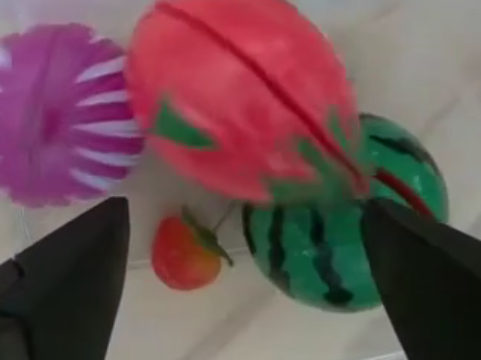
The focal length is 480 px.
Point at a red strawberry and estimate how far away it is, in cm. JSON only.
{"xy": [191, 253], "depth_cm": 16.9}
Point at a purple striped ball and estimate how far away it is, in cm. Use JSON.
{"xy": [51, 136], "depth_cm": 13.6}
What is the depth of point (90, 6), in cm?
16.9
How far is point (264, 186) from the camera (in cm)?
13.0
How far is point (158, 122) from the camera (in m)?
0.127
